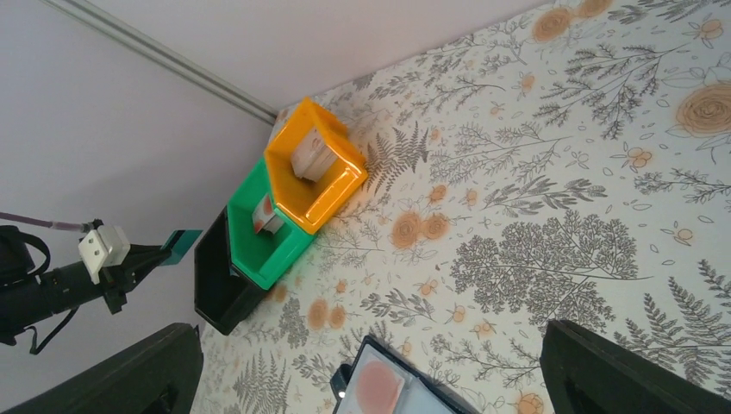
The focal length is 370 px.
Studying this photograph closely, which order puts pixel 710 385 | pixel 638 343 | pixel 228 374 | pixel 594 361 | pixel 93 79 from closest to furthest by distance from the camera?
pixel 594 361, pixel 710 385, pixel 638 343, pixel 228 374, pixel 93 79

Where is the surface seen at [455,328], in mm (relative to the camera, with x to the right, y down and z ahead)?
(82, 109, 342)

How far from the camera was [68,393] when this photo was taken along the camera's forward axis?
0.060 m

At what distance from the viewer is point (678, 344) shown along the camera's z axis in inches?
9.00

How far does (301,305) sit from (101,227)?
0.899 ft

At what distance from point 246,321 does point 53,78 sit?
517 mm

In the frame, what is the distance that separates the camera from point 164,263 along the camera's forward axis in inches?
22.25

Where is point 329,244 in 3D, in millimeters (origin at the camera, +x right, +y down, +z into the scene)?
(-53, 49, 528)

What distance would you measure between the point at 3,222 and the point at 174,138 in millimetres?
294

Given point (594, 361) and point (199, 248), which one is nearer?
point (594, 361)

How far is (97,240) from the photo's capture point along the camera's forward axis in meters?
0.453

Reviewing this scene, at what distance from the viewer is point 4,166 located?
0.573 metres

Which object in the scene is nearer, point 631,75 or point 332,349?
point 631,75

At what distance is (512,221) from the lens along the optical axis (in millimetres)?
337

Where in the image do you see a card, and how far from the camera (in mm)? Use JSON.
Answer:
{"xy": [184, 244], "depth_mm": 582}

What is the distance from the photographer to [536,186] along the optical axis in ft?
1.090

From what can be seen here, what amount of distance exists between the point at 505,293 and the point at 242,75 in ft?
2.139

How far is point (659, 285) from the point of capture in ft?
0.803
